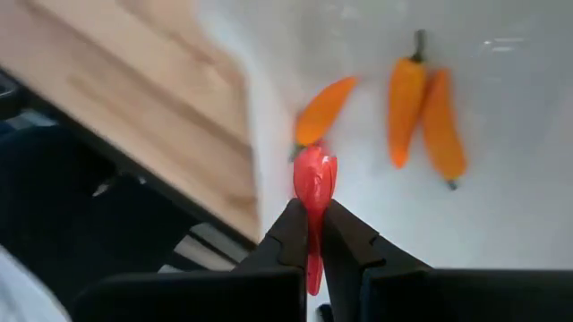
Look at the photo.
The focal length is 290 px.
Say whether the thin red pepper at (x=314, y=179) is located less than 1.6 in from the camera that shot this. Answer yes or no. no
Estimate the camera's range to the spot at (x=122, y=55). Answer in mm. The spot at (x=122, y=55) sits about 211 mm away.
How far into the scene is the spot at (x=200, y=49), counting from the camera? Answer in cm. The spot at (x=200, y=49) sits about 18.5 cm away.
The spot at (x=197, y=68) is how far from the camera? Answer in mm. About 194 mm from the camera.
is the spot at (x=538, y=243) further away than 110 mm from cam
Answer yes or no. yes
